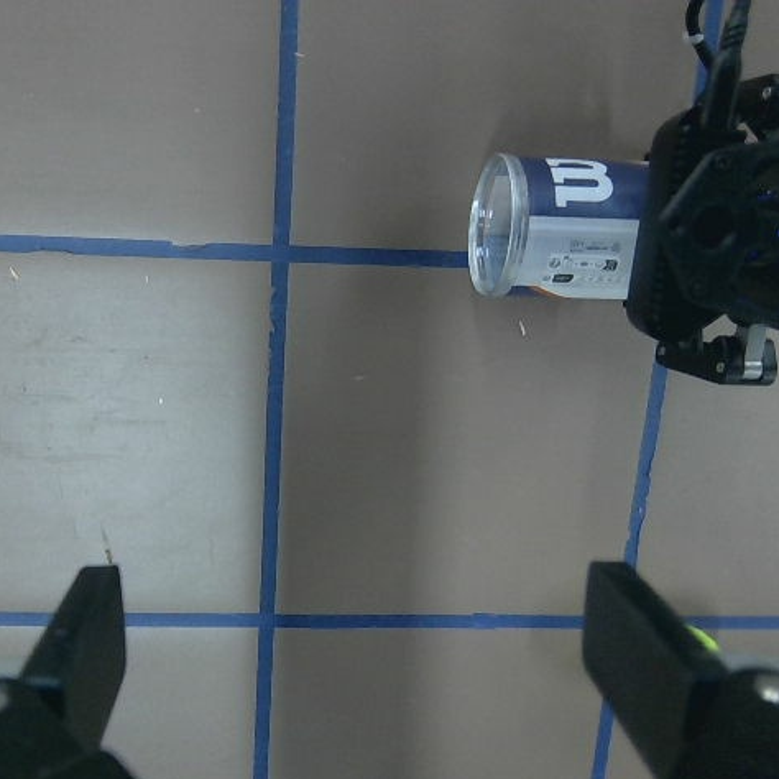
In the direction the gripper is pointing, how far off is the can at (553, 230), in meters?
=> 0.236 meters
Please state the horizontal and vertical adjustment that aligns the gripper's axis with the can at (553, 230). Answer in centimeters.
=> 10.7 centimeters right / 7.0 centimeters up
